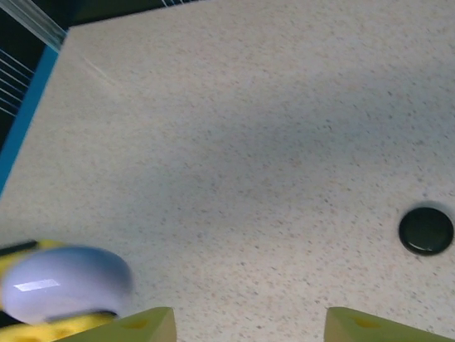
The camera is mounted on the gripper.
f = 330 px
To line the gripper up with the black case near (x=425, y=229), it needs to move seventeen centimetres right.
Depth-wise, along the approach, the black case lies in front of the fingers by twenty centimetres.
